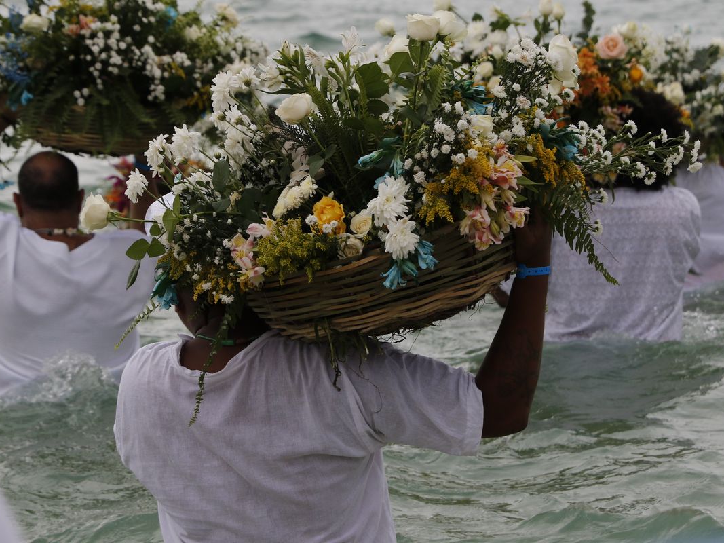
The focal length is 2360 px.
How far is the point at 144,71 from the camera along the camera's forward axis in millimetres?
10246

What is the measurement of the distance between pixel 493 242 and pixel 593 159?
55 cm

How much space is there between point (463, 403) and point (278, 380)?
0.45 meters

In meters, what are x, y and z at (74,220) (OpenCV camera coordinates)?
(-1.26, -0.22, 10.34)

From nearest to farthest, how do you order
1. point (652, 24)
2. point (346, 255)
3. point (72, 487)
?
point (346, 255) → point (72, 487) → point (652, 24)

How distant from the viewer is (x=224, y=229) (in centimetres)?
552

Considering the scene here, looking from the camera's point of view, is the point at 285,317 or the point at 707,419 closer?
the point at 285,317

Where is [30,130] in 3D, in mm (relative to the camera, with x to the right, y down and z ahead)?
(-1358, -577, 9667)

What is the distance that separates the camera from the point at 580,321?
11.6 meters

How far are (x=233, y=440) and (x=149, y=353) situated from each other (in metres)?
0.38

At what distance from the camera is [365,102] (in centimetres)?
562

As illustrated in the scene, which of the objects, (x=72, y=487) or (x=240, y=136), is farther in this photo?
(x=72, y=487)

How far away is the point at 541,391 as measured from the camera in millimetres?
11722

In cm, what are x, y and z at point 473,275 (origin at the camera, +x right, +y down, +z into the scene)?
(26, 1, 551)

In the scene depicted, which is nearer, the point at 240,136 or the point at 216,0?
the point at 240,136

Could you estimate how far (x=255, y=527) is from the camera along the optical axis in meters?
5.81

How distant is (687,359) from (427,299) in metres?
7.28

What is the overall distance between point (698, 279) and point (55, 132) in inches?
249

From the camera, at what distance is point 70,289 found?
10.2m

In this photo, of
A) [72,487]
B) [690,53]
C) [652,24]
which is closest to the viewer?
[72,487]

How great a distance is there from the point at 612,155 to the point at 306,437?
108 centimetres

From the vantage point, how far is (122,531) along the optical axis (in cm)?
953

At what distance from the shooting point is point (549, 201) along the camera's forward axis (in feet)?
18.2
